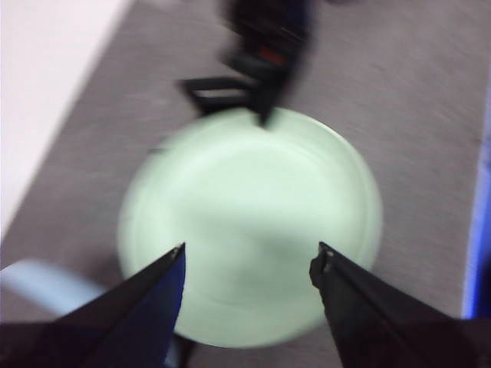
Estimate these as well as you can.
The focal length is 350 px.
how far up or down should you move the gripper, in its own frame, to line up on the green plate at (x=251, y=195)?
2.0 inches down.

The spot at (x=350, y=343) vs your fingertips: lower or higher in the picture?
Lower.

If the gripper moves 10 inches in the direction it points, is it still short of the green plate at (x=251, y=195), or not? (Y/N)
N.

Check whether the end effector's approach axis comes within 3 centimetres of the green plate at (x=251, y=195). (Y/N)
N.

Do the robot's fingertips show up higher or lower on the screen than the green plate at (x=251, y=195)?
Lower.

